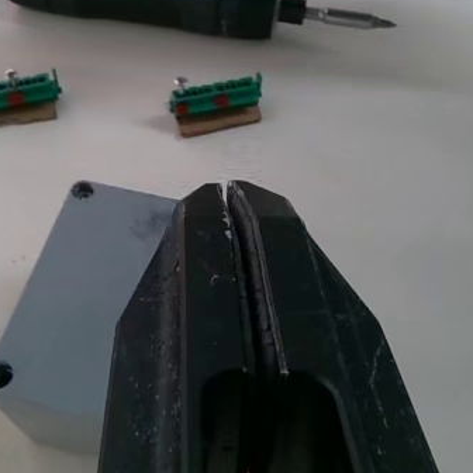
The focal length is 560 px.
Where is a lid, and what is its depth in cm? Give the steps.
Location: (90, 287)
Opposite edges: (33, 438), (113, 187)
Size in the image = sqrt((113 - 33)^2 + (438 - 187)^2) = 263 px
Actual size ≈ 8.5 cm
Depth = focal length * actual size / size in the image = 560 * 8.5 / 263 = 18.1 cm
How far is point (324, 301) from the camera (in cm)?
6.4
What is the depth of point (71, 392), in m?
0.150
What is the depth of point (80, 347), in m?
0.159
